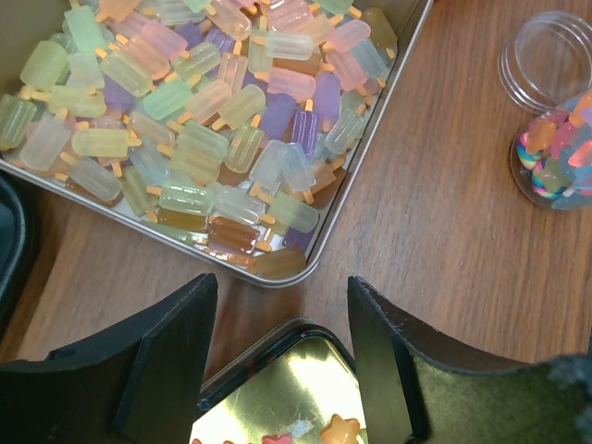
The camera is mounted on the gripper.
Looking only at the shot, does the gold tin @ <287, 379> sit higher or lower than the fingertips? lower
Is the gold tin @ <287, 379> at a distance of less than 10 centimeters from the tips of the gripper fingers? yes
